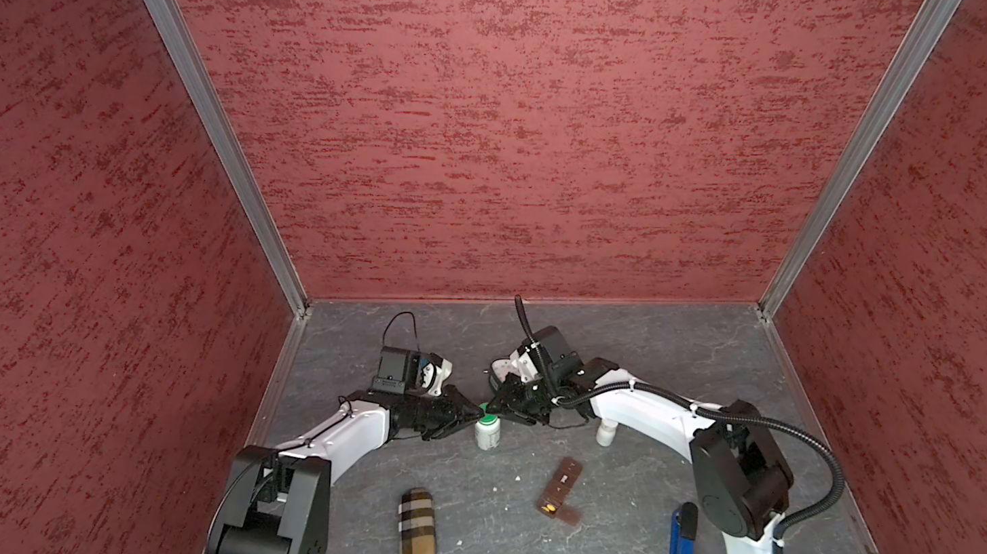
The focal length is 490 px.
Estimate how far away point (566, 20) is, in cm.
77.5
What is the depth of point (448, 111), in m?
0.892
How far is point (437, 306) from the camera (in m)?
1.238
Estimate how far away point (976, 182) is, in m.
0.715
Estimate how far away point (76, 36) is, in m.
0.633
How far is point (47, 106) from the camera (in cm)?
59.4
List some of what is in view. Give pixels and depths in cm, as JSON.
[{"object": "small white pill bottle", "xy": [605, 432], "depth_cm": 95.9}, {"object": "plaid glasses case", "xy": [417, 506], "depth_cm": 87.9}]
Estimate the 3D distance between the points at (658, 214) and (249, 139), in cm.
83.9
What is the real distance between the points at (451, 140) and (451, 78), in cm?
11.1
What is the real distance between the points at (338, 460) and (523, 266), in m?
0.739
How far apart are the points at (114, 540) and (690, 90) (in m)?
1.153
